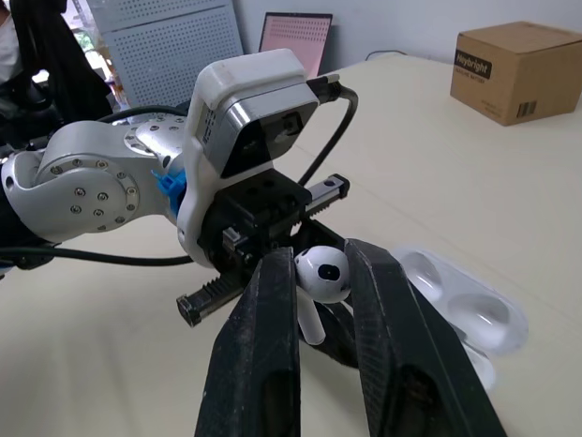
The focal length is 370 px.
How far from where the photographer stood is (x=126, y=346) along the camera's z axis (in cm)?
32.7

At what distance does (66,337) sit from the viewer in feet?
1.124

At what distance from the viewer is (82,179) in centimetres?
21.0

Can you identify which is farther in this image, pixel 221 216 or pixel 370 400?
pixel 221 216

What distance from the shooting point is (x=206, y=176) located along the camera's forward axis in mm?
166

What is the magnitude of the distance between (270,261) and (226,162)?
76mm

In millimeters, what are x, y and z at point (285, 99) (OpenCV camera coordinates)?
(-2, -45, 141)

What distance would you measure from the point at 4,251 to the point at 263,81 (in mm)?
186

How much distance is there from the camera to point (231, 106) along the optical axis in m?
0.132

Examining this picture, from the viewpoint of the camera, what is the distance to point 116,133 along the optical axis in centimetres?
22.7

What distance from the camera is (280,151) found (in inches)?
6.92

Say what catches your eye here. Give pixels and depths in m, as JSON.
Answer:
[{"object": "white earbud", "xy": [323, 276], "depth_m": 0.096}]

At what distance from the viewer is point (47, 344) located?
33.8cm

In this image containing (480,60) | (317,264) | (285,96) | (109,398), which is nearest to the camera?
(317,264)

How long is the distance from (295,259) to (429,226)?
326 mm

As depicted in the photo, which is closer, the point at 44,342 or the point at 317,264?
the point at 317,264

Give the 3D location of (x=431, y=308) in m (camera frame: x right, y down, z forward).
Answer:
(0.026, 0.017, 0.069)

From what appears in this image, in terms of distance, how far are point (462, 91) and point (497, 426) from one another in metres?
0.650
